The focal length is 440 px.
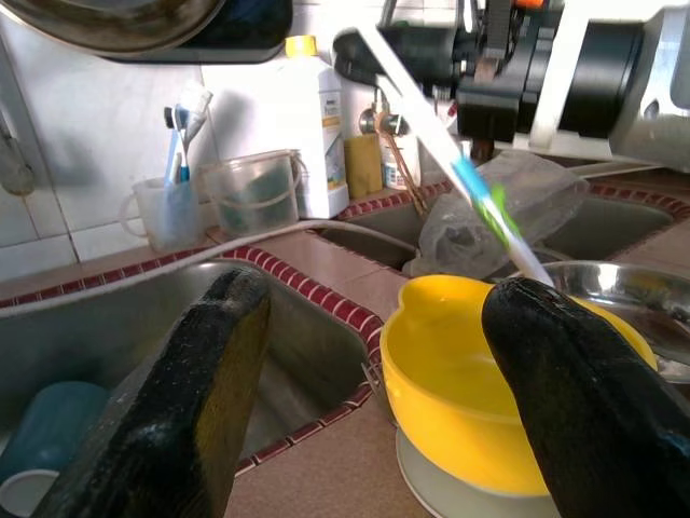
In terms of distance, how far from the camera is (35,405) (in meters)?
0.39

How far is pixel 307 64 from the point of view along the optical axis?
0.52 meters

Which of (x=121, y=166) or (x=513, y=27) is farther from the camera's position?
(x=121, y=166)

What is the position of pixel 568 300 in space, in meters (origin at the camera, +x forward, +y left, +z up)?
(0.085, -0.043, -0.009)

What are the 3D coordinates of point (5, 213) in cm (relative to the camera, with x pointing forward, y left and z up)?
(45.4, 36.1, 4.6)

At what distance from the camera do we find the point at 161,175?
53.3 cm

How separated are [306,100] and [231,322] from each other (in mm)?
493

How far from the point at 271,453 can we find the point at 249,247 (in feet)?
1.03

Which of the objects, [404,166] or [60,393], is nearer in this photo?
[60,393]

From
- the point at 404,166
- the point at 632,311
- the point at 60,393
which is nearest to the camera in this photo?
the point at 632,311

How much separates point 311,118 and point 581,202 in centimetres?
37.7

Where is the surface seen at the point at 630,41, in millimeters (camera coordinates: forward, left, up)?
(171, -112, 85)

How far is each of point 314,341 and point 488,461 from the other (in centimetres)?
25.9

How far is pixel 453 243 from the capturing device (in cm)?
61.1

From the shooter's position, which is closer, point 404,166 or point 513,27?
point 513,27

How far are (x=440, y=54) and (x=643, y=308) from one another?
0.759 feet

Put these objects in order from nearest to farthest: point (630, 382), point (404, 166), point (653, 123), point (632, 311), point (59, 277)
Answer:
point (630, 382) → point (653, 123) → point (632, 311) → point (59, 277) → point (404, 166)

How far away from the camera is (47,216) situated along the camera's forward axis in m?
0.47

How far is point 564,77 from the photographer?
0.18 meters

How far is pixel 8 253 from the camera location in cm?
46.2

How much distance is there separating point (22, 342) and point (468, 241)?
531 mm

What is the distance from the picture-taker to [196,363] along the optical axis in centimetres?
6.4

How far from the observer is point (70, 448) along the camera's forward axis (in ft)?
1.19
